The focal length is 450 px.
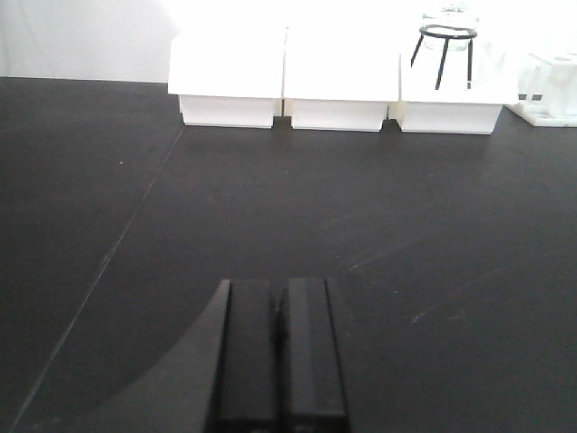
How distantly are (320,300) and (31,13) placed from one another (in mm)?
863

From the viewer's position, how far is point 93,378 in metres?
0.281

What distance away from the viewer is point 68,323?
12.50 inches

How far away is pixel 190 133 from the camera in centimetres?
61.5

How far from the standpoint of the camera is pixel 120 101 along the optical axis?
71.4cm

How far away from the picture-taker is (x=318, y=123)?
63.8 centimetres

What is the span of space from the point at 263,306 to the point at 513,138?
63.9cm

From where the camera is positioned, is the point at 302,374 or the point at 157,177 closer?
the point at 302,374

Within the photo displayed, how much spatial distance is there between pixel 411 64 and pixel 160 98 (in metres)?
0.405

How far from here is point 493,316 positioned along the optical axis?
34.0 centimetres

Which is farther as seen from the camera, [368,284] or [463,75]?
[463,75]

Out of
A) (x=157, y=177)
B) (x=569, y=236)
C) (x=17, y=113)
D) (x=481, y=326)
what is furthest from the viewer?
(x=17, y=113)

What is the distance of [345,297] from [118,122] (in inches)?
18.04

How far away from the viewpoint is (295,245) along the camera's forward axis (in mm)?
404

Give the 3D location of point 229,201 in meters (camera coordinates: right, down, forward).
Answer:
(-0.062, -0.016, 0.465)

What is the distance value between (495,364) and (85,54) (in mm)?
791

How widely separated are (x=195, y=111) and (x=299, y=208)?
26.3 centimetres

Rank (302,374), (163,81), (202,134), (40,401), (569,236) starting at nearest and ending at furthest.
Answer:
1. (302,374)
2. (40,401)
3. (569,236)
4. (202,134)
5. (163,81)

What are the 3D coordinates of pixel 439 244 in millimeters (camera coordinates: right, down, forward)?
(138, 26, 414)

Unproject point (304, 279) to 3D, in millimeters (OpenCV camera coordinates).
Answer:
(4, 15, 107)

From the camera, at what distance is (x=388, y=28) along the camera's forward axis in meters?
0.755

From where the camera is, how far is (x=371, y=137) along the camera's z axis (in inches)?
24.63

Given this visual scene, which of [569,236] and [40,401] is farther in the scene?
[569,236]
